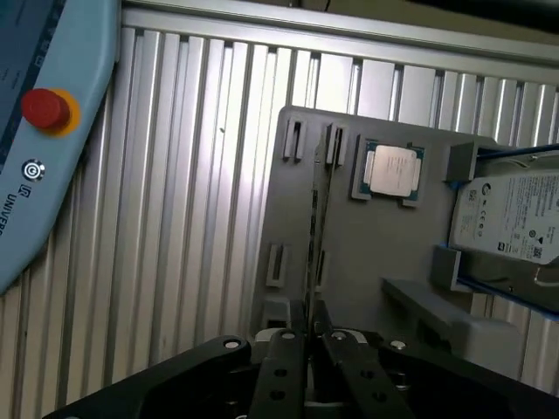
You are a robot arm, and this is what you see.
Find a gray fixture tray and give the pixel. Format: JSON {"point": [384, 253]}
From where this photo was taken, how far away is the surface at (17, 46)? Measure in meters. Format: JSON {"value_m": 0.265}
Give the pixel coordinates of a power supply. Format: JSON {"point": null}
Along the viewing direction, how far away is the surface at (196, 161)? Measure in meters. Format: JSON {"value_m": 0.315}
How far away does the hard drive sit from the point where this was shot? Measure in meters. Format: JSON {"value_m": 0.242}
